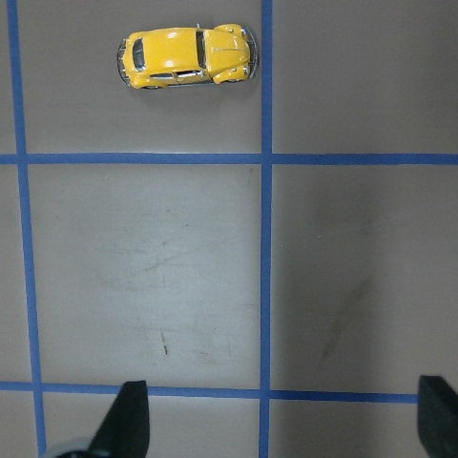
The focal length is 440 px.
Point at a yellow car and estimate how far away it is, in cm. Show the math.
Position in the image: (178, 56)
Opposite edges: (117, 61), (256, 51)
Apparent size = √((256 − 117)² + (61 − 51)²) = 139 px
Physical size ≈ 13.0 cm
Depth = focal length × physical size / apparent size = 440 × 13.0 / 139 = 41.2 cm
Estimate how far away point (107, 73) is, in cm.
42.3
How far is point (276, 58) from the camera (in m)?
0.412
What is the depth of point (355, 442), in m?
0.459
